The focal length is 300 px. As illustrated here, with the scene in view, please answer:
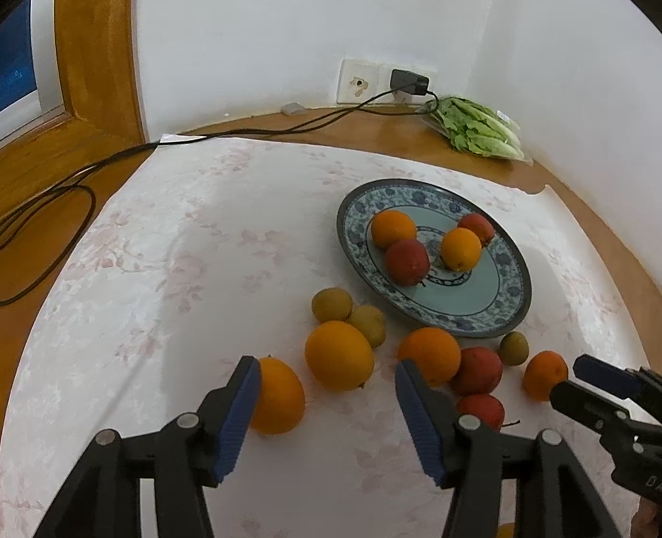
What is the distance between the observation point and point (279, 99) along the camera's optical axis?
42.0 centimetres

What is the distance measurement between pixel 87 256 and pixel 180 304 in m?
0.110

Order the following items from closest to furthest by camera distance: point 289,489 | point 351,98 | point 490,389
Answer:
point 289,489 → point 490,389 → point 351,98

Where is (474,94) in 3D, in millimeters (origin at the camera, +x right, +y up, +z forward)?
(382, 472, 620)

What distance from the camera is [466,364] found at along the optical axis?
0.489ft

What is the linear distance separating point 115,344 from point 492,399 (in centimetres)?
22.6

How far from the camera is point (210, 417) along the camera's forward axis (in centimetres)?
7.4

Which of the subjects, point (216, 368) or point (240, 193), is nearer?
point (216, 368)

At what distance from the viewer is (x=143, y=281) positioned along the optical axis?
0.178 m

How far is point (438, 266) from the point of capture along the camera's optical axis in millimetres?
226

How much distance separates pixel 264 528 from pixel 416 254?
0.184 metres

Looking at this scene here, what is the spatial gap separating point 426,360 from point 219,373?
0.370 ft

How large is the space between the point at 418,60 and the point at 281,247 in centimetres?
56.3

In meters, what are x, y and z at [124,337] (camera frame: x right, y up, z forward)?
(-0.130, -0.041, 0.149)

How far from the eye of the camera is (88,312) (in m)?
0.152

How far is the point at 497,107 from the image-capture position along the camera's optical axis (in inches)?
23.12

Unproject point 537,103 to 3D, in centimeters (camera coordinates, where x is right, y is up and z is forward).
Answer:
(49.1, 40.5, 49.4)

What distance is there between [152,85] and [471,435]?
45.2 centimetres

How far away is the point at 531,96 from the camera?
49.6cm

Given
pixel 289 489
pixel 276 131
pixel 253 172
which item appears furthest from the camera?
pixel 276 131

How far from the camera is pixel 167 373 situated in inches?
5.56

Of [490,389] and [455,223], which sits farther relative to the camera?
[455,223]

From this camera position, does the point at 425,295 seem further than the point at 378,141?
No
